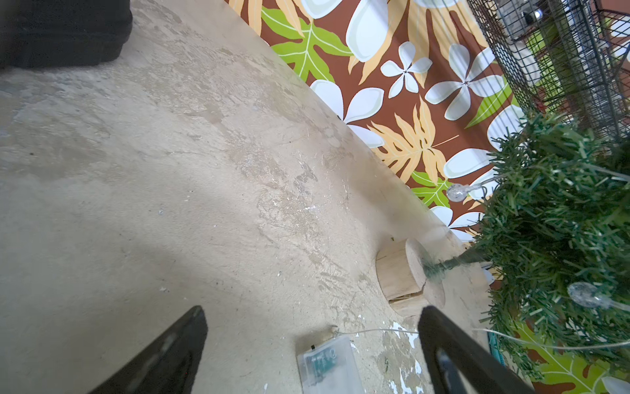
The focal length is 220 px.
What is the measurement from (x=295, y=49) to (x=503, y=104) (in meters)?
0.464

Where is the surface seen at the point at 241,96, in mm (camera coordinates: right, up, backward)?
(-99, 126, -301)

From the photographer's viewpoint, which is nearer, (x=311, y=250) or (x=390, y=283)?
(x=311, y=250)

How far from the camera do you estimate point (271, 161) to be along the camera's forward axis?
27.8 centimetres

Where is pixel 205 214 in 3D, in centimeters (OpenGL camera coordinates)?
(-9.1, -1.6, -18.7)

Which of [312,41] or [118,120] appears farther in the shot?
[312,41]

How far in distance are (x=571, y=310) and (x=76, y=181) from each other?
1.272 ft

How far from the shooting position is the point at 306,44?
45.0 cm

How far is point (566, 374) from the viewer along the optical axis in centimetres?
56.2

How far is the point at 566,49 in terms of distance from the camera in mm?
388

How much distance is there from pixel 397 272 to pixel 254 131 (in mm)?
256

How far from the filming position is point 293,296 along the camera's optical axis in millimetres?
207

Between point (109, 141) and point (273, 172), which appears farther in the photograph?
point (273, 172)

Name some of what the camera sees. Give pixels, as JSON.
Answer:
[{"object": "string lights", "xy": [456, 192]}]

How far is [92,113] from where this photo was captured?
0.541ft

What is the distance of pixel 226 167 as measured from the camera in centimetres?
22.6

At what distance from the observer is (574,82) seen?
42.0 centimetres

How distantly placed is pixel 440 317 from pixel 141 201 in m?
0.193
